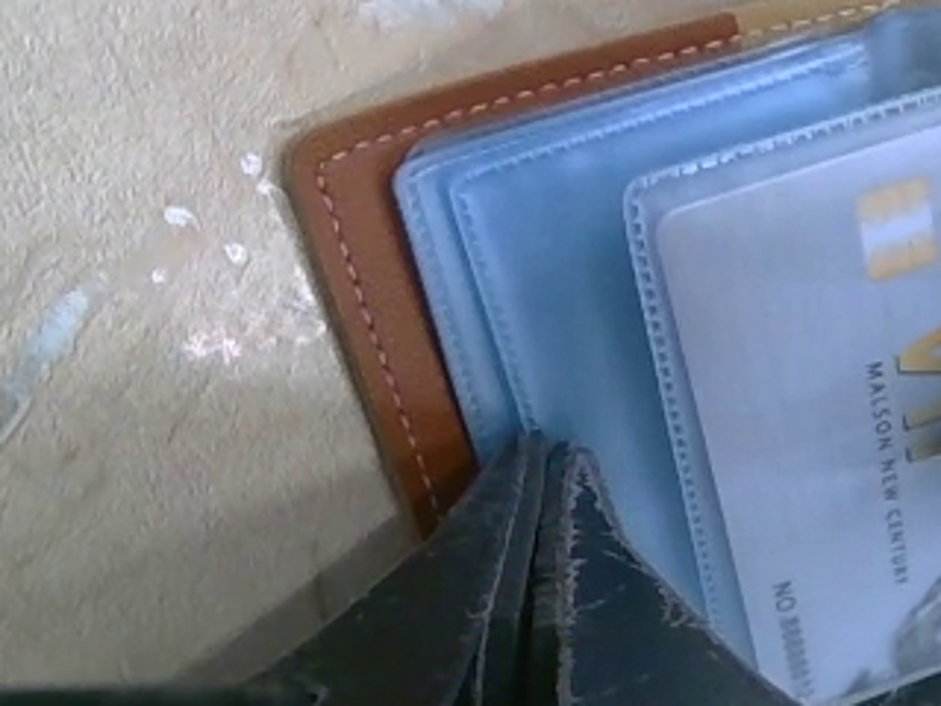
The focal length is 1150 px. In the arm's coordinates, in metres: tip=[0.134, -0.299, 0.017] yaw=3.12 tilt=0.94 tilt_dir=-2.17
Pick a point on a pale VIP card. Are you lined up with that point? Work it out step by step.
Pale VIP card: at (886, 301)
Where the gripper would land if it went straight down: (507, 455)
Error right in the picture ~ 0.027 m
Error up in the picture ~ 0.023 m
Picture right, in the arm's axes = (cos(yaw), sin(yaw)) = (cos(3.12), sin(3.12)) = (-1.000, 0.022)
Picture up, in the arm's axes = (-sin(yaw), cos(yaw)) = (-0.022, -1.000)
Move = error right * picture right + error up * picture up = 0.027 * (-1.000, 0.022) + 0.023 * (-0.022, -1.000) = (-0.028, -0.022) m
New position = tip + move = (0.134, -0.299) + (-0.028, -0.022) = (0.106, -0.321) m
Distance to move = sqrt((-0.028)**2 + (-0.022)**2) = 0.036 m
Lined up (within 0.02 m)? 0.036 >= 0.02, so no
